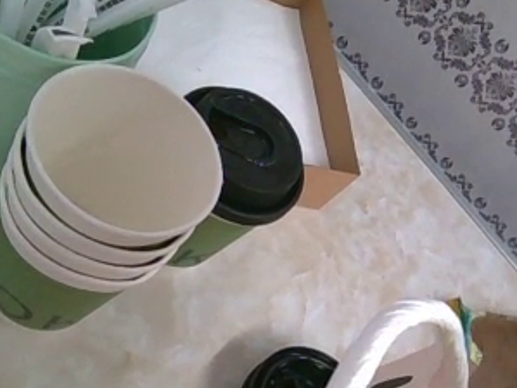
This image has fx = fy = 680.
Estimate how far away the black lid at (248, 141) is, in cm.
40.1
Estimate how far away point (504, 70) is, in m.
0.681
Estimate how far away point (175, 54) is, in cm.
52.7
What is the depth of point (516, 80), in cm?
67.9
